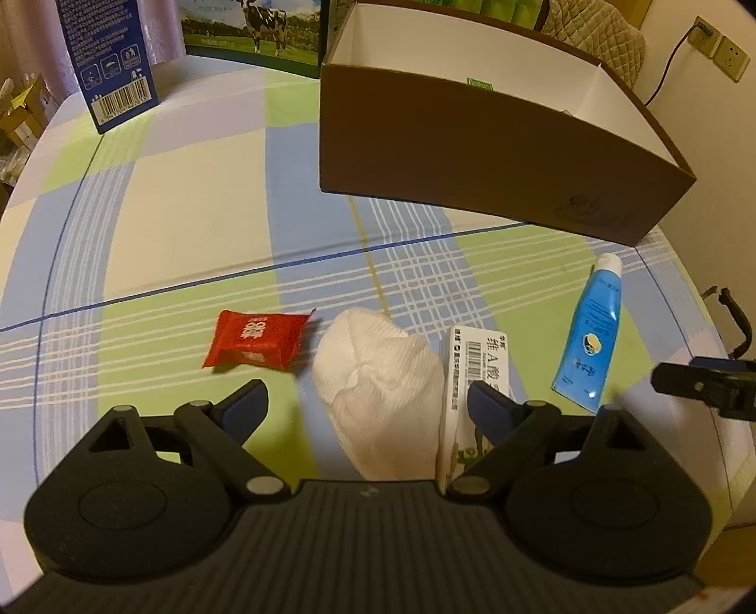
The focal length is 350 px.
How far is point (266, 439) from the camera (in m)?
0.192
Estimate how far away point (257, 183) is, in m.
0.287
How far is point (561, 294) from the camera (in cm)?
26.6
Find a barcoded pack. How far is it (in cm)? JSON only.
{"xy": [122, 47], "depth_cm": 24.3}
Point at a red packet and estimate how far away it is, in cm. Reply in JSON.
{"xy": [263, 339], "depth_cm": 19.4}
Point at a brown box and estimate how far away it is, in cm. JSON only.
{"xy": [560, 148], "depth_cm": 21.9}
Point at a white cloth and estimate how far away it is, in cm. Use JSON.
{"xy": [376, 376], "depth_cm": 16.1}
